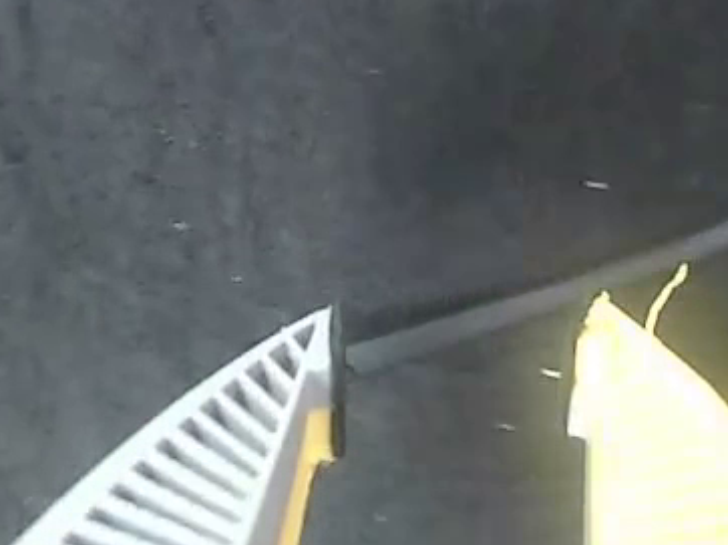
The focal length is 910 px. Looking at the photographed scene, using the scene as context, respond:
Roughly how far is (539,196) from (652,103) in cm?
2.3

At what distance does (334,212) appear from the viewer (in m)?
0.151

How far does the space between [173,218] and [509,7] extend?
0.064m

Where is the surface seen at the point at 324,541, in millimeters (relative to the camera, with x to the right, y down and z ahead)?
(-7, 48, 170)

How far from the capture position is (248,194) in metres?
0.150

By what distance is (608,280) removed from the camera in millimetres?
152

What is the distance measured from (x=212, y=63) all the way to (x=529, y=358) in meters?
0.072

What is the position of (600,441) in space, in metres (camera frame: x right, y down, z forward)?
(0.026, 0.018, 0.099)

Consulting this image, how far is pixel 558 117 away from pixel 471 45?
0.060ft

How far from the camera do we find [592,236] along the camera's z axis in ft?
0.492

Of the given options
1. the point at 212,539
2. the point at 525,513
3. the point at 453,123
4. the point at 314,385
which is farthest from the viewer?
the point at 525,513

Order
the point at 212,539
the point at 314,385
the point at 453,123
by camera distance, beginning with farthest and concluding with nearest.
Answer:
the point at 453,123, the point at 314,385, the point at 212,539

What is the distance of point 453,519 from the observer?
0.168 metres

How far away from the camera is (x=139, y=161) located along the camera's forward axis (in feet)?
0.490

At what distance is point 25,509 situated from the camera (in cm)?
17.0

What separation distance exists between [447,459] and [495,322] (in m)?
0.027

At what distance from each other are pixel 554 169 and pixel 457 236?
0.019 meters

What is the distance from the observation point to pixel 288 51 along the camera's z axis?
0.469 ft

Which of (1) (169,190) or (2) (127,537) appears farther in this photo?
(1) (169,190)

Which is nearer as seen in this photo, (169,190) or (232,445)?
(232,445)

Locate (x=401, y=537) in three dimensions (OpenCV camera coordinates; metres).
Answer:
(0.007, 0.048, 0.169)

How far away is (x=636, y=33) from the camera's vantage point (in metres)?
0.140
